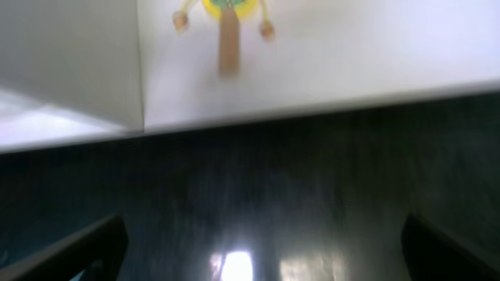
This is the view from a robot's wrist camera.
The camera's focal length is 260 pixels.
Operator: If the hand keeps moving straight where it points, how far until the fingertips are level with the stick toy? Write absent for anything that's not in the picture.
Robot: 170 mm.
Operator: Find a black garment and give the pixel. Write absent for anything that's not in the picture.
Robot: absent
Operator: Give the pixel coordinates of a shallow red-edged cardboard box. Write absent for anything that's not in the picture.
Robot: absent
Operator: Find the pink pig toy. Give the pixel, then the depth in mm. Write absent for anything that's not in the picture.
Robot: absent
